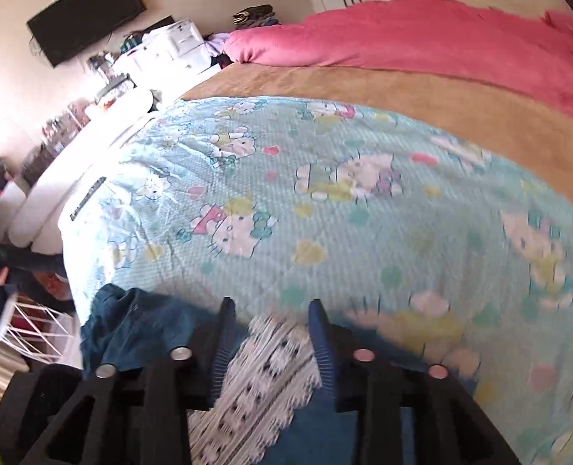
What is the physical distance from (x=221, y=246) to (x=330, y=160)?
0.174 metres

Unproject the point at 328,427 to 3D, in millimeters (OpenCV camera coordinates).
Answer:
(31, 133, 135)

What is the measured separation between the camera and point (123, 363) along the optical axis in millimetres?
188

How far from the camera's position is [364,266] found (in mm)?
219

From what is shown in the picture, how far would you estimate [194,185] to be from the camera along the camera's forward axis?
0.383 m

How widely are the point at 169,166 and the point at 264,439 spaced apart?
1.566 feet

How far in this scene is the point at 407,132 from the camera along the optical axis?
30.1 cm

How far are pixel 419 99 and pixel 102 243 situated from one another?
0.617 meters

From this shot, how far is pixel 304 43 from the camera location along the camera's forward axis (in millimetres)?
545

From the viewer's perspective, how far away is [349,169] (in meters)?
0.298

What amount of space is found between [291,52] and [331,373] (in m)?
0.747

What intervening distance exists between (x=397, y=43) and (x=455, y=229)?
480mm

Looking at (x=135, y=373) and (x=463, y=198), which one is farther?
(x=463, y=198)

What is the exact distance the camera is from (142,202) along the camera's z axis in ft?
1.360

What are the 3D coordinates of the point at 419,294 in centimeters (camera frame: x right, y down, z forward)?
(11.0, 5.0, 18.5)

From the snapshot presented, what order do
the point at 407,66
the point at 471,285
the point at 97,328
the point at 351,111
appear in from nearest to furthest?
the point at 471,285 < the point at 97,328 < the point at 351,111 < the point at 407,66

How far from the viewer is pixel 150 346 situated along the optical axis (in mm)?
203

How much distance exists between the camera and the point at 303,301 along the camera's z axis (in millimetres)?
219

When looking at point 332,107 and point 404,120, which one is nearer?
point 404,120

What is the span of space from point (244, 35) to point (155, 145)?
49.3 centimetres

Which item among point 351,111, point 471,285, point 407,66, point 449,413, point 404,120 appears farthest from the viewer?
point 407,66

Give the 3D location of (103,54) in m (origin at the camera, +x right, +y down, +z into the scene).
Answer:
(-1.182, -1.215, 1.045)

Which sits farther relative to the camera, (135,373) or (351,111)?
(351,111)
